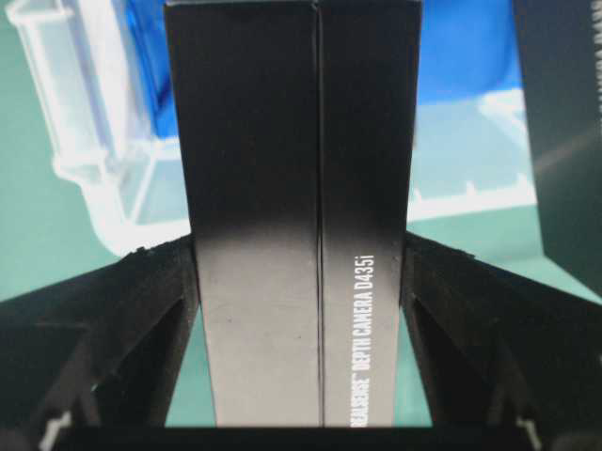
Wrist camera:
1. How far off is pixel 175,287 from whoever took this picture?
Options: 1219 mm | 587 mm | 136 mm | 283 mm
136 mm
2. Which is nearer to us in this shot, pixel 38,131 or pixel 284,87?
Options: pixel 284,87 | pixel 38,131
pixel 284,87
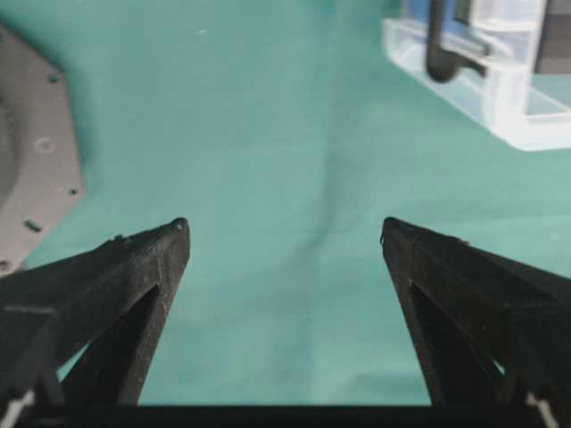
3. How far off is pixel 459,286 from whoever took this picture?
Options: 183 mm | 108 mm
108 mm
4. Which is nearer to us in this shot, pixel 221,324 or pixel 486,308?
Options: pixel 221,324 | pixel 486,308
pixel 486,308
